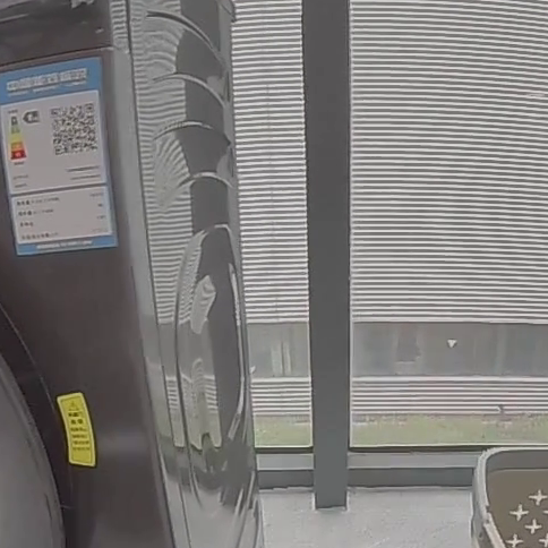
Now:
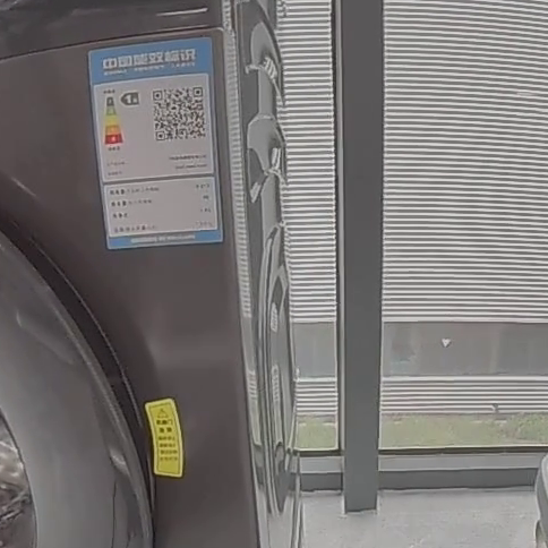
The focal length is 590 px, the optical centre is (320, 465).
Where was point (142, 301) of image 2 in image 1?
[50, 304]
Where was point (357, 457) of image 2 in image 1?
[326, 455]
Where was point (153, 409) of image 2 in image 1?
[64, 403]
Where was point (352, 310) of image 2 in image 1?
[322, 311]
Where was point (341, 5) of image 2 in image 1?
[304, 8]
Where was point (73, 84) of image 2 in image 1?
out of view
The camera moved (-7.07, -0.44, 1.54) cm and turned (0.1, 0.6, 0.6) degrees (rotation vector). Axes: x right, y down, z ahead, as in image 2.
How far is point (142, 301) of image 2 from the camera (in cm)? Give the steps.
In image 1: (50, 304)
Lens distortion: too large to triangulate
Estimated depth ≈ 32.9 cm
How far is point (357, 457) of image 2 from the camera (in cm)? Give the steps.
In image 1: (326, 455)
Lens distortion: small
Corrected for the turn = (326, 455) rotated by (-0.1, -0.6, -0.6) degrees = (320, 456)
Disparity in x = 320 - 357 = -37 px
Pixels from centre = 320 - 320 = 0 px
Depth = (focal length * move right - pixels from centre * move ahead) / disparity = (590 * (-7.07) - 0 * 1.54) / (-37) = (-4171.3 - 0) / (-37) = -4171.3 / (-37) = 112.7 cm
